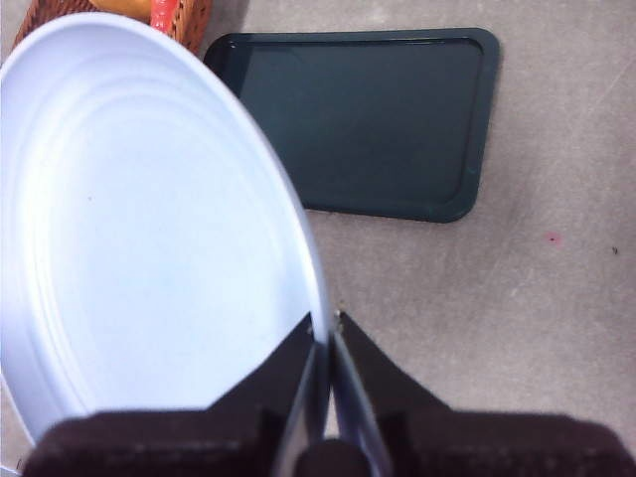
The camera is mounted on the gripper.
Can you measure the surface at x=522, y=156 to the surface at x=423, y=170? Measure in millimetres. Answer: ~69 mm
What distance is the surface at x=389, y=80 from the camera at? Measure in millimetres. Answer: ~370 mm
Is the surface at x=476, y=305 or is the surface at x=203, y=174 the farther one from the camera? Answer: The surface at x=476, y=305
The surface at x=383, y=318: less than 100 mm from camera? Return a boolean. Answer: False
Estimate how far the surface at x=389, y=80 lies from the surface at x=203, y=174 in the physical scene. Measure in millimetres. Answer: ~256 mm
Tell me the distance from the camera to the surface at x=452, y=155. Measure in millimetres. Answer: ~335 mm
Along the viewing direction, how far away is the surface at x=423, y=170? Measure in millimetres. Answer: ~338 mm
